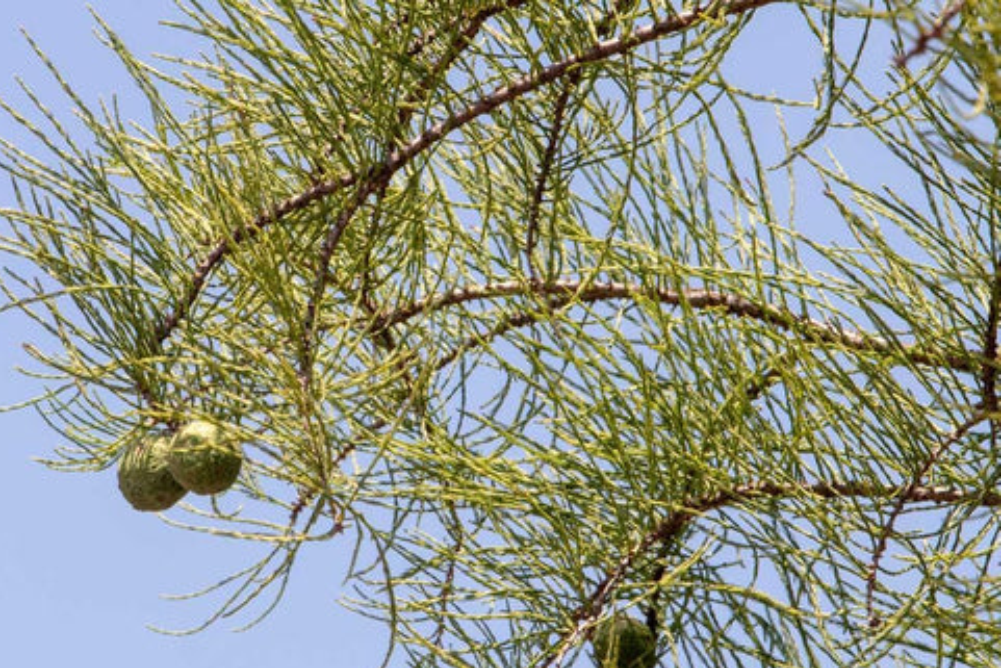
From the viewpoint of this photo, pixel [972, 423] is 0.792m away.
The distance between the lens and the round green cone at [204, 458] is 0.824m.
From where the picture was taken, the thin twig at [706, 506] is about 0.858m away.
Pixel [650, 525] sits 0.875m from the camera.
